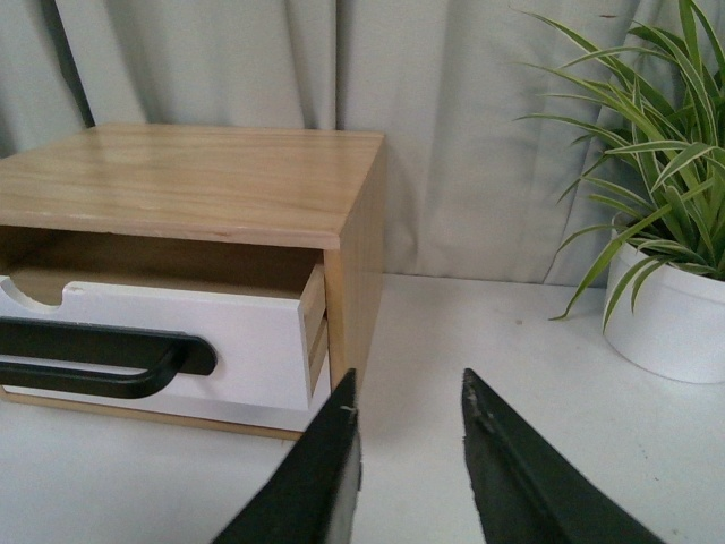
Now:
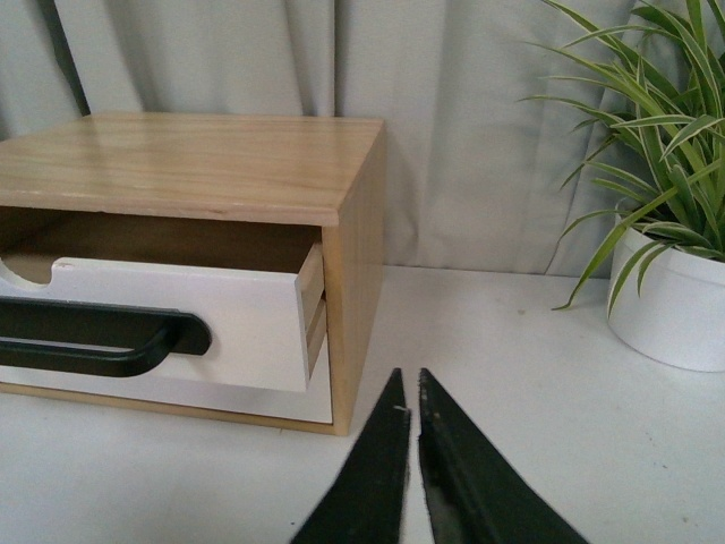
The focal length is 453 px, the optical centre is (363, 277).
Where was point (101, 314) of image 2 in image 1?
[110, 336]
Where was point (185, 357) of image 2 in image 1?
[191, 377]
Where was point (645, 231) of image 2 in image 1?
[640, 248]
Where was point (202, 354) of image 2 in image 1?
[208, 374]
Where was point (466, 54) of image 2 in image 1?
[465, 70]
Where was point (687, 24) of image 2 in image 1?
[682, 44]
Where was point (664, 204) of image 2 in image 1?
[659, 220]
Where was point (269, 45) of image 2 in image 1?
[271, 60]
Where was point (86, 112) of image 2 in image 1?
[90, 123]
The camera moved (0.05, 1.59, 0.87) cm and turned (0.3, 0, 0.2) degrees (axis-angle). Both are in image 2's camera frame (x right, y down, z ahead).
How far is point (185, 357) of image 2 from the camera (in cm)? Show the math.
In image 1: (191, 377)
Lens distortion: small
Corrected for the turn = (191, 377) rotated by (-0.3, 0, -0.2) degrees = (191, 380)
Shift in y = 380 - 357 = 23 px
Pixels from centre = 380 - 277 = 103 px
Depth = (focal length · move down - pixels from centre · move ahead) / shift = (453 · 1.59 - 103 · 0.87) / 23 = (720.27 - 89.61) / 23 = 630.66 / 23 = 27.4 cm
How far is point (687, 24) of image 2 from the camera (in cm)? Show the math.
In image 1: (682, 44)
Lens distortion: small
Corrected for the turn = (682, 44) rotated by (-0.3, 0, -0.2) degrees = (680, 46)
Shift in y = 46 - 24 = 22 px
Pixels from centre = 46 - 277 = -231 px
Depth = (focal length · move down - pixels from centre · move ahead) / shift = (453 · 1.59 - (-231) · 0.87) / 22 = (720.27 - (-200.97)) / 22 = 921.24 / 22 = 41.9 cm
